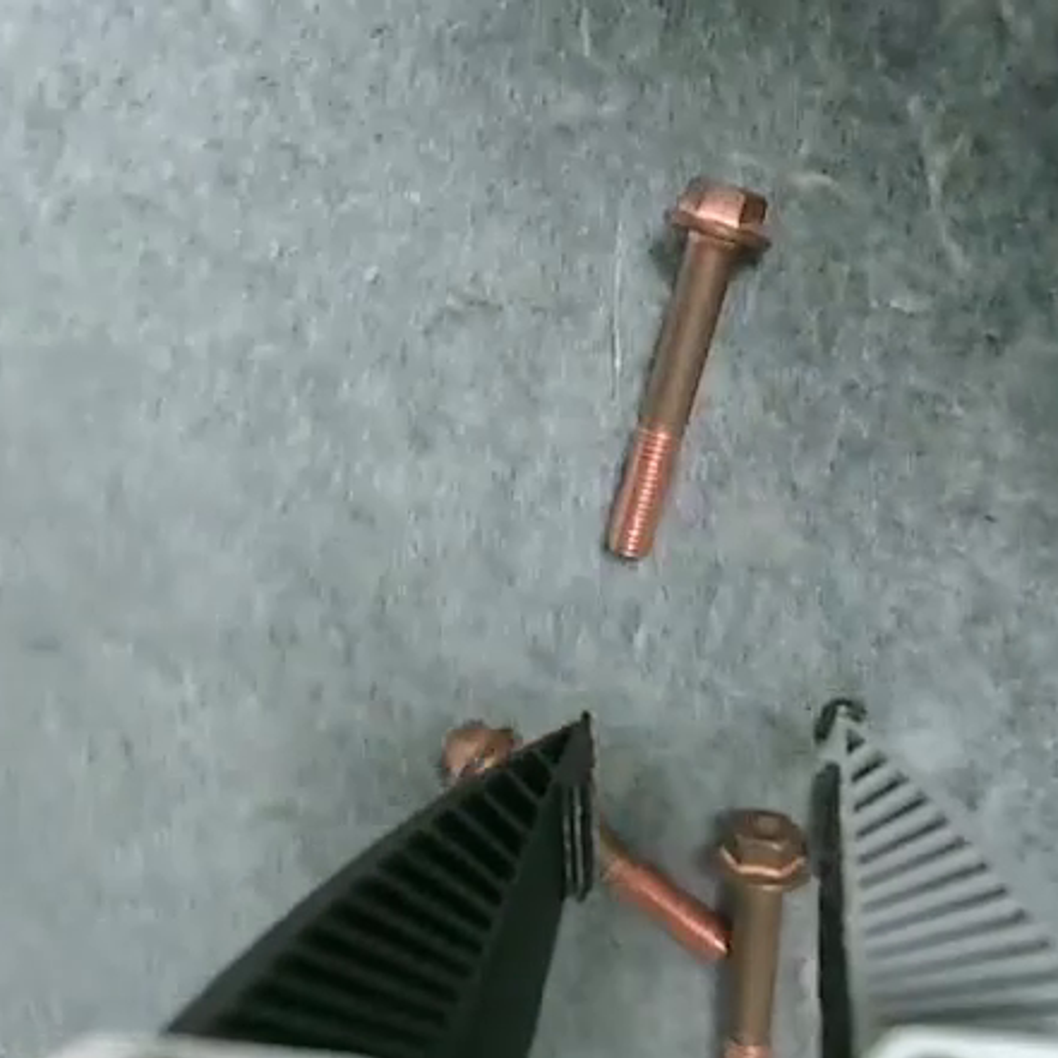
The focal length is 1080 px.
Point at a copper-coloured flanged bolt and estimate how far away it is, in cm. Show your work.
Pixel: (720, 217)
Edges: (664, 504), (728, 184)
Size in pixels = sqrt((728 - 664)^2 + (504 - 184)^2) = 326 px
Physical size ≈ 6.3 cm
Distance = focal length * physical size / size in pixels = 1080 * 6.3 / 326 = 20.9 cm
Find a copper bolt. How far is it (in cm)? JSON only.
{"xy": [476, 744], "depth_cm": 23.9}
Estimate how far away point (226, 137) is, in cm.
26.6
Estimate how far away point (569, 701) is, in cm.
24.1
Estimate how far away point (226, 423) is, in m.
0.278
